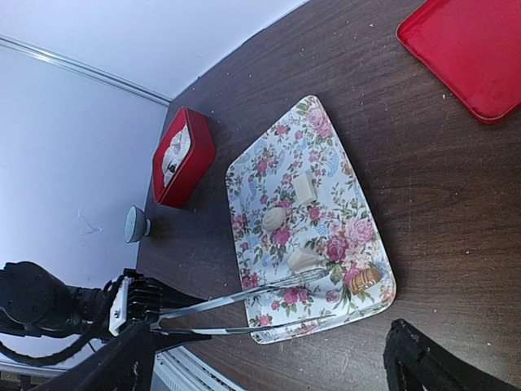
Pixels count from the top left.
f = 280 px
- Does the right side of the frame lie nearer to the red lid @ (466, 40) than the left side does?
= yes
- If you had to nudge the red lid into the gripper's reach, which direction, left or right, in the camera frame would you nudge it?
= left
